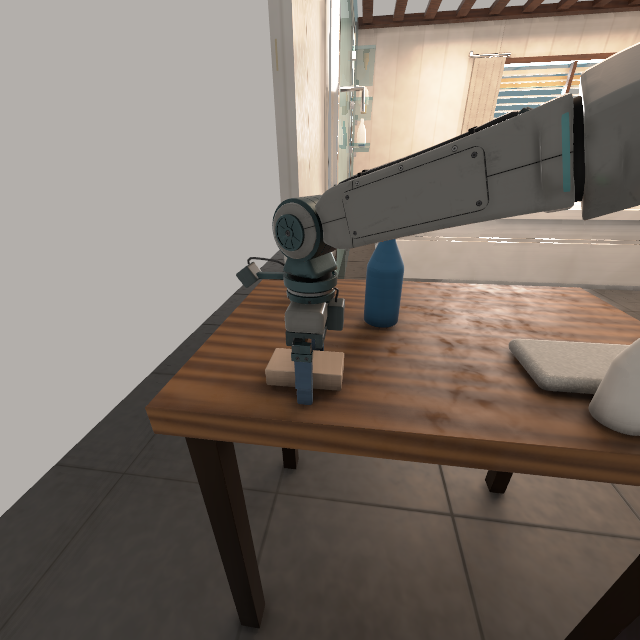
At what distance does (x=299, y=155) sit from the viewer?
105.2 cm

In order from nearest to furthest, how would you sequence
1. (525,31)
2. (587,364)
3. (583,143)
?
1. (583,143)
2. (587,364)
3. (525,31)

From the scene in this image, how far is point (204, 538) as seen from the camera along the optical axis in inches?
37.02

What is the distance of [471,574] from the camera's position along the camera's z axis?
85.1cm

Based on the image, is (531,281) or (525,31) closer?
(531,281)

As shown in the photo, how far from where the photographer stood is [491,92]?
12.838ft

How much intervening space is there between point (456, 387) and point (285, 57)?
3.463ft

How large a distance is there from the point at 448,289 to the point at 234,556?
0.77m

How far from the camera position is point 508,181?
0.21 m

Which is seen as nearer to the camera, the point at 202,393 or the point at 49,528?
the point at 202,393

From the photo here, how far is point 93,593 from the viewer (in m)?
0.82

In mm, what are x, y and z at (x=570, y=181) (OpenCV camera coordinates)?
(160, -88, 191)

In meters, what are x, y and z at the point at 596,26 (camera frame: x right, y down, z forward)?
(3.293, -3.496, 3.566)

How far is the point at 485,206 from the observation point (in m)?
0.23

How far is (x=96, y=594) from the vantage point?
32.23 inches

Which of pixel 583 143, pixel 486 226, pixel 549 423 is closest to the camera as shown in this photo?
pixel 583 143

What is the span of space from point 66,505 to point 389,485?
1.13 metres

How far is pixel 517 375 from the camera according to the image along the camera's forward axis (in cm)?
45.6

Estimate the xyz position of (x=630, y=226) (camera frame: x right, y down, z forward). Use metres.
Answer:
(2.644, -0.796, 2.549)

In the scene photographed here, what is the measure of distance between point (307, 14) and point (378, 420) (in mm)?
1391

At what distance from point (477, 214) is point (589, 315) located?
0.61m

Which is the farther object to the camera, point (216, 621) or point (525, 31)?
point (525, 31)

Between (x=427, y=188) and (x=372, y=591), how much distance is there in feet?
3.37
